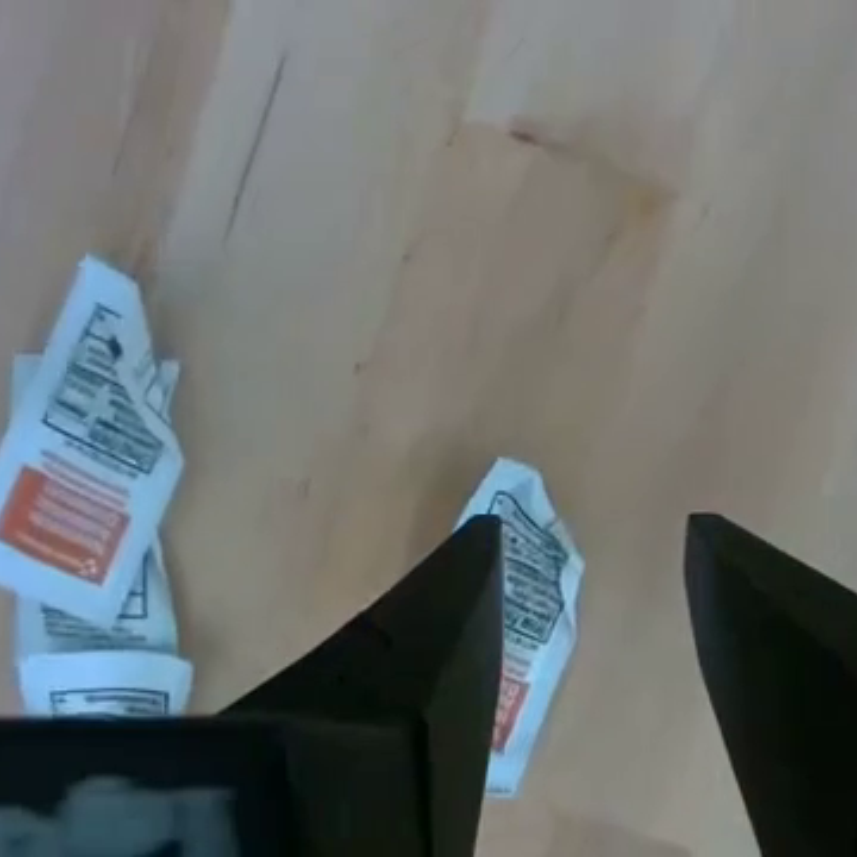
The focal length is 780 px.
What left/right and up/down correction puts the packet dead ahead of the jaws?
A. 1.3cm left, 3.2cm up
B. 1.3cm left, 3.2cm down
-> B. 1.3cm left, 3.2cm down
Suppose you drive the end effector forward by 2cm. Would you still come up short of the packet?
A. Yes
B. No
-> A. Yes
